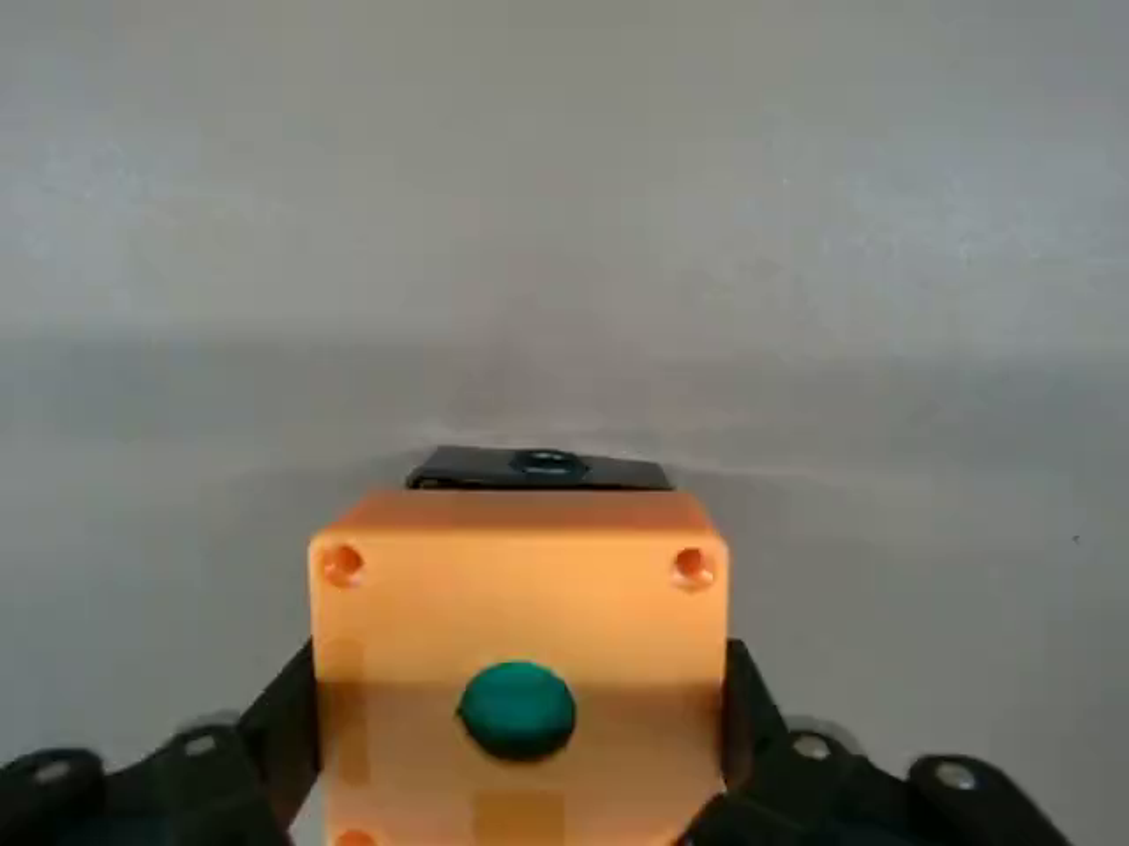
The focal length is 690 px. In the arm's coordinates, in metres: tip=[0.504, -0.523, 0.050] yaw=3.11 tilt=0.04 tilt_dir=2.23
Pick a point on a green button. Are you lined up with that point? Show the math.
Green button: pixel (515, 711)
Going straight down, the gripper lands at: (531, 654)
Gap right in the picture: about -0.001 m
Gap up in the picture: about 0.004 m
Picture right, in the arm's axes = (cos(yaw), sin(yaw)) = (cos(3.11), sin(3.11)) = (-1.000, 0.032)
Picture up, in the arm's axes = (-sin(yaw), cos(yaw)) = (-0.032, -1.000)
Move = gap right * picture right + gap up * picture up = -0.001 * (-1.000, 0.032) + 0.004 * (-0.032, -1.000) = (0.001, -0.004) m
New position = tip + move = (0.504, -0.523) + (0.001, -0.004) = (0.505, -0.527) m
Length of the move = sqrt(0.001^2 + (-0.004)^2) = 0.004 m
Lined up (within 0.02 m)? 0.004 < 0.02, so yes
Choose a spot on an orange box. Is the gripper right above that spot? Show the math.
Orange box: pixel (426, 617)
Going straight down, the gripper lands at: (531, 654)
Gap right in the picture: about -0.018 m
Gap up in the picture: about 0.021 m
Picture right, in the arm's axes = (cos(yaw), sin(yaw)) = (cos(3.11), sin(3.11)) = (-1.000, 0.032)
Picture up, in the arm's axes = (-sin(yaw), cos(yaw)) = (-0.032, -1.000)
Move = gap right * picture right + gap up * picture up = -0.018 * (-1.000, 0.032) + 0.021 * (-0.032, -1.000) = (0.017, -0.022) m
New position = tip + move = (0.504, -0.523) + (0.017, -0.022) = (0.521, -0.545) m
Length of the move = sqrt(0.017^2 + (-0.022)^2) = 0.028 m
Lined up (within 0.02 m)? 0.028 >= 0.02, so no
